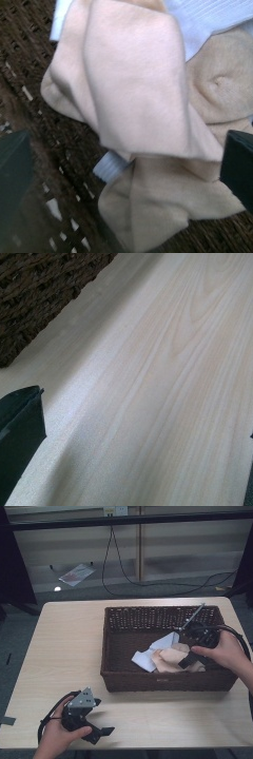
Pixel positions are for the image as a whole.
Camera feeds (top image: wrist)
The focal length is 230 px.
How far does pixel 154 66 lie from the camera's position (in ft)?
0.37

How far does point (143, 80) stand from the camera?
0.370 feet

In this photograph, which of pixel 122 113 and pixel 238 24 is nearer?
pixel 122 113

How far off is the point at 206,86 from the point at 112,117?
0.07m

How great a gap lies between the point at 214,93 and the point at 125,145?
2.80 inches

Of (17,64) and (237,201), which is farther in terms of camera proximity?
(17,64)

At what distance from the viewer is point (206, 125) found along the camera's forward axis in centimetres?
15.8

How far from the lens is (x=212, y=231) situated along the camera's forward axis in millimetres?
182

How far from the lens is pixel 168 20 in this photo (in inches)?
4.43

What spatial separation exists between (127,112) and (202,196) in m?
0.08

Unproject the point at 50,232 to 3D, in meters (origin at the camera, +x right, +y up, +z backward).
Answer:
(-0.040, -0.056, -0.117)

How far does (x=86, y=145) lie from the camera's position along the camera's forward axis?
0.615 ft

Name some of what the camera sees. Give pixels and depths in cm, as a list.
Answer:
- white ribbed cloth (239,18): 16.1 cm

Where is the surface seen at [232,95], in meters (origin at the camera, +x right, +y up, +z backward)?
(0.067, 0.020, -0.153)

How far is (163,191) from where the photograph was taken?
0.15 metres

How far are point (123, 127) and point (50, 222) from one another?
0.07 meters

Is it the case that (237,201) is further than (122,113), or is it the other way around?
(237,201)

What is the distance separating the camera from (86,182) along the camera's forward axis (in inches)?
7.34
